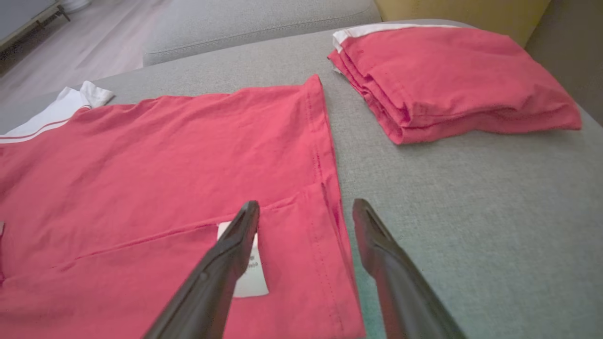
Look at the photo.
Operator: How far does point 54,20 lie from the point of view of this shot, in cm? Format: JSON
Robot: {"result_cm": 213.4}
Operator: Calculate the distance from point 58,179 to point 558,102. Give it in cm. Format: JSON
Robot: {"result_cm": 45.3}
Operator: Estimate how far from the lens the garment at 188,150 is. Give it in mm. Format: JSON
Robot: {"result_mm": 214}
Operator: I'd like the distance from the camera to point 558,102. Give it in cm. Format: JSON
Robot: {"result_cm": 17.6}
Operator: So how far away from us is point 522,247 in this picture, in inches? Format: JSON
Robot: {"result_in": 5.7}
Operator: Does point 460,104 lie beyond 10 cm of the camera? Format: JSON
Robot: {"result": true}
